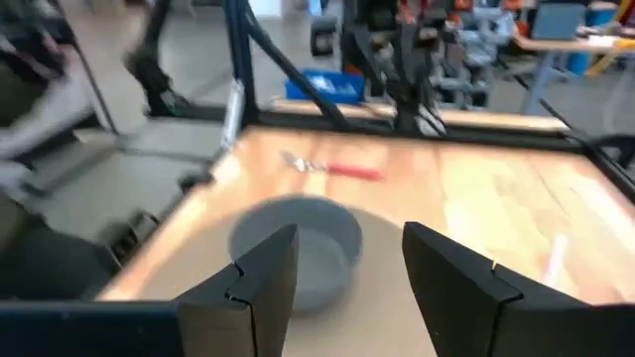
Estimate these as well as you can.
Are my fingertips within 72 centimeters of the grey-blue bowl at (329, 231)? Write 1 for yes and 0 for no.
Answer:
1
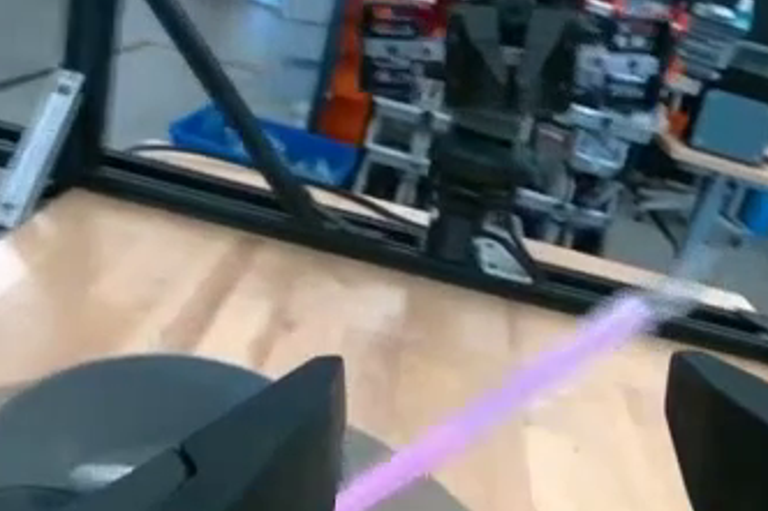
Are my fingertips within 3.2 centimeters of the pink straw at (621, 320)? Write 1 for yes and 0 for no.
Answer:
0
